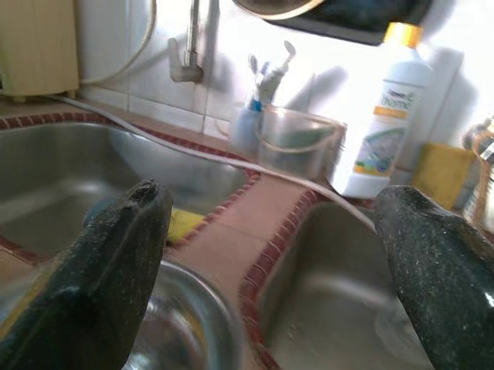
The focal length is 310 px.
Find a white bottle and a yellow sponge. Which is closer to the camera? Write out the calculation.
White bottle: at (374, 140), depth ≈ 40.3 cm
Yellow sponge: at (184, 221), depth ≈ 53.5 cm
Compare the depths: 40.3 < 53.5
Closer: white bottle
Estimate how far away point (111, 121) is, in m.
0.596
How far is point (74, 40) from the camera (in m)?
0.629
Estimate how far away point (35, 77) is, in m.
0.568
